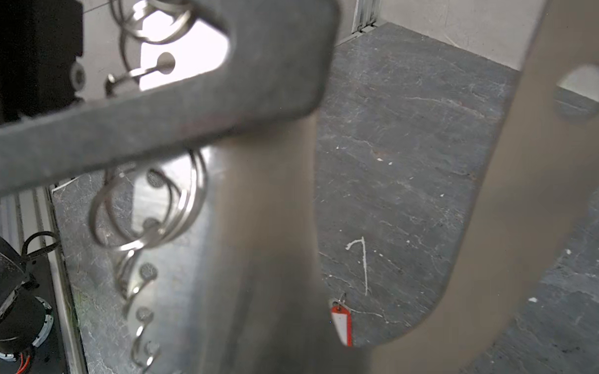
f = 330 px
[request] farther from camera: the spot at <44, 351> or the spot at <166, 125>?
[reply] the spot at <44, 351>
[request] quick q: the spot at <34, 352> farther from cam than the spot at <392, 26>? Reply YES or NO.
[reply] NO
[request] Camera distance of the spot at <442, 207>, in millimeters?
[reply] 438 mm
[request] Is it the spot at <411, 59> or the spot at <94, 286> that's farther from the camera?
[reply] the spot at <411, 59>
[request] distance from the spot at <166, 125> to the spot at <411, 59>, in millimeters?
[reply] 669 mm
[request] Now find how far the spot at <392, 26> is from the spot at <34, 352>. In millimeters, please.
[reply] 785 mm
